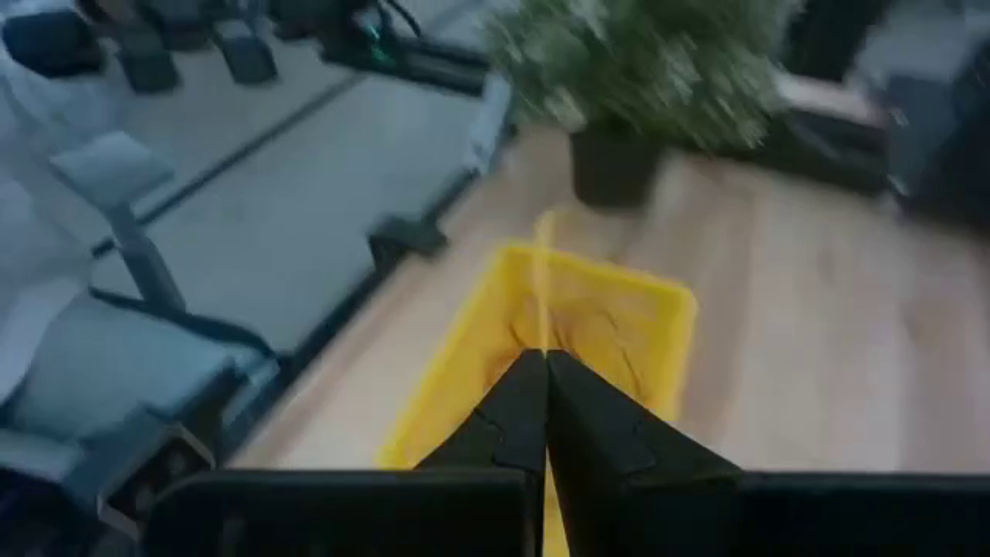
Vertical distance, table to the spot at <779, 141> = 2.9 cm
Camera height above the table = 26.3 cm
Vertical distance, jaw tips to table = 16.9 cm
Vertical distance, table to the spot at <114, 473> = 5.2 cm
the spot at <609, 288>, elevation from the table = 5.0 cm
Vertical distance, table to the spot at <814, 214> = 0.0 cm
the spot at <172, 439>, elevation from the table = 4.1 cm
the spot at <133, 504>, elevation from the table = 3.5 cm
